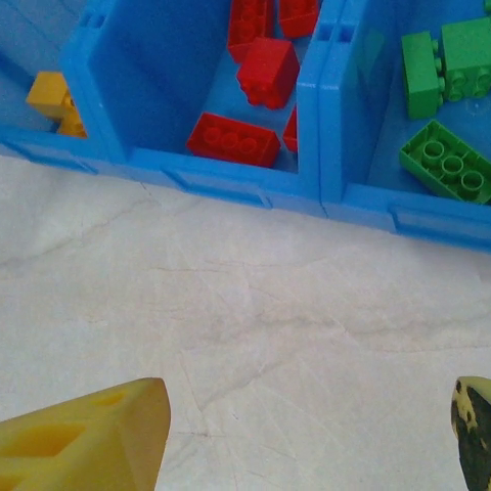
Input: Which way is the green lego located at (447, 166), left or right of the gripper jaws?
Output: Right
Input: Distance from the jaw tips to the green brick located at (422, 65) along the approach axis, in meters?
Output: 0.228 meters
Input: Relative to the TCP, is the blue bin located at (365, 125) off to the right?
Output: Yes
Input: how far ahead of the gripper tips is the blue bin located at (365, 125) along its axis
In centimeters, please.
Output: 18.8 centimeters
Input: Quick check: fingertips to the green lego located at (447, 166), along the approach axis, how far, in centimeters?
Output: 19.0 centimeters
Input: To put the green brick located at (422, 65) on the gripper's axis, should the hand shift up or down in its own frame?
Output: Up
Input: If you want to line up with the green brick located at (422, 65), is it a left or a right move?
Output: Right
